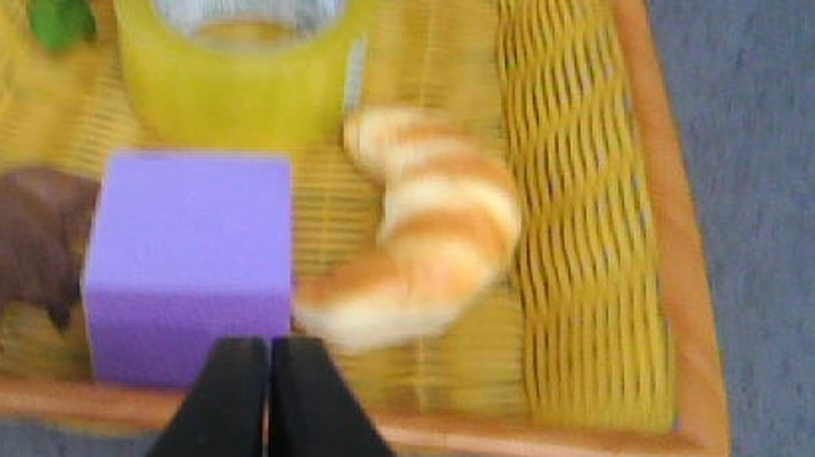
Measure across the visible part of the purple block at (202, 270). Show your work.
Physical size ≈ 6.0 cm
Opposite edges: (84, 270), (291, 270)
Apparent size = 291 - 84 = 207 px
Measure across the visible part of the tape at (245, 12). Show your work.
Physical size ≈ 9.8 cm
Opposite edges: (120, 32), (368, 32)
Apparent size = 368 - 120 = 248 px
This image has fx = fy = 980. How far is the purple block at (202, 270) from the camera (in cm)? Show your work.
Distance from the camera = focal length · physical size / apparent size = 980 · 6.0 / 207 = 28.4 cm
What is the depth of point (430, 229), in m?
0.329
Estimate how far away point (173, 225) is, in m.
0.295
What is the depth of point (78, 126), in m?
0.412
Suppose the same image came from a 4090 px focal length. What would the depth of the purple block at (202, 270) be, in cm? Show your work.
Distance from the camera = focal length · physical size / apparent size = 4090 · 6.0 / 207 = 118.6 cm
